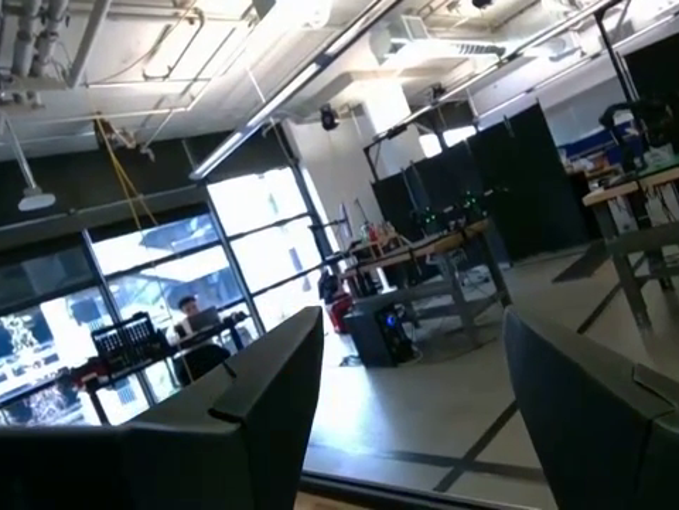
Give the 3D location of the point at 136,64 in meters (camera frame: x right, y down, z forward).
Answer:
(-1.696, -1.601, 4.026)

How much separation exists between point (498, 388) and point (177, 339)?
298.3cm

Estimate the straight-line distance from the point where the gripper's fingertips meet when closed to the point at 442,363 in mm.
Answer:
3294

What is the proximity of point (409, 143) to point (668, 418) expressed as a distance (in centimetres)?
581.4

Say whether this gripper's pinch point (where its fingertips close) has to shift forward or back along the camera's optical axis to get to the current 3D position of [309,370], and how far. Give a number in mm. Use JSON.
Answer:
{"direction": "back", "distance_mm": 19}

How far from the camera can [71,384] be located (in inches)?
168.38

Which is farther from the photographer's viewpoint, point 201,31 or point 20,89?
point 201,31

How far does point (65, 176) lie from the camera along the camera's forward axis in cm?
507.1

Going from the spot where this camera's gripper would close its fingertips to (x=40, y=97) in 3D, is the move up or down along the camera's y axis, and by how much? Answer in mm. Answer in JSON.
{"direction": "up", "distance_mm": 1260}

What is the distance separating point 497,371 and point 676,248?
1.364 meters

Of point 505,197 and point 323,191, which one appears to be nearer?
point 505,197

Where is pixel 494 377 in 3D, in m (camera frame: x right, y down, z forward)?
(0.912, 0.720, 2.635)

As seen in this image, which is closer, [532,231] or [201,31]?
[201,31]

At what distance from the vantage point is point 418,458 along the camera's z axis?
2.132 m

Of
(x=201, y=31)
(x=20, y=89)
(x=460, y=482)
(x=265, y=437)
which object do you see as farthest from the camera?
(x=201, y=31)

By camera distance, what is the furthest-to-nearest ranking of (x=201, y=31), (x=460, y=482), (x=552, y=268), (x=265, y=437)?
(x=552, y=268) > (x=201, y=31) > (x=460, y=482) > (x=265, y=437)

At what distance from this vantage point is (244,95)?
511.0 centimetres

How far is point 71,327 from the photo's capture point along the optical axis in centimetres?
474.3

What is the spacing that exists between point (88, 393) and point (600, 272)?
4497 mm

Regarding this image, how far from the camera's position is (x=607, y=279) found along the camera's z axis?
359.9 cm

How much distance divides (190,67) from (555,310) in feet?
12.466

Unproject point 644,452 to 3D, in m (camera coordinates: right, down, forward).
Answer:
(0.041, 0.026, 0.058)

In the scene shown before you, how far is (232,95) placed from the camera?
502.5 cm

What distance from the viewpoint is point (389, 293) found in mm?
3836

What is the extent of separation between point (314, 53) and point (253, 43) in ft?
2.000

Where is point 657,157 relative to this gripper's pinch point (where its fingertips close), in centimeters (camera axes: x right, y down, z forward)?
(186.5, -59.6, 245.2)

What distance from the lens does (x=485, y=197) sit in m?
4.898
